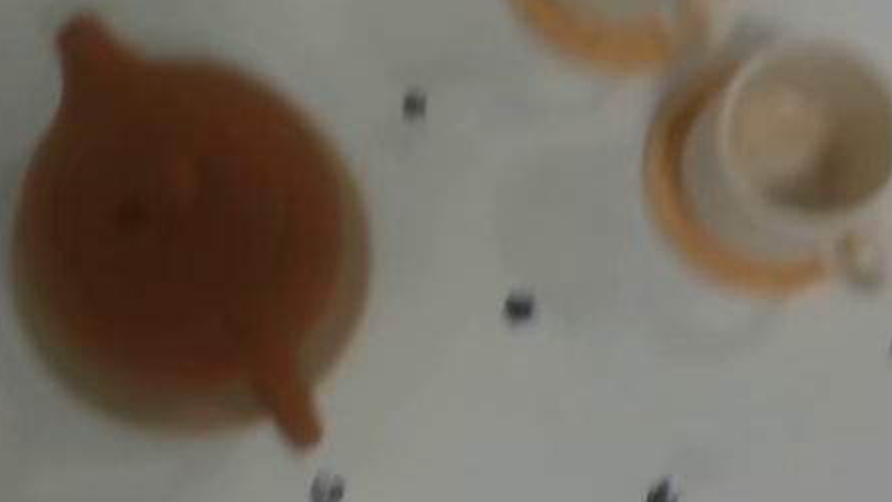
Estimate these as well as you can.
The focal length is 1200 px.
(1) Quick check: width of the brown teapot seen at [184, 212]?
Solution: Best guess: 8.4 centimetres.
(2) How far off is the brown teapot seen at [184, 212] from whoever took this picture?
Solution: Looks like 29.9 centimetres.
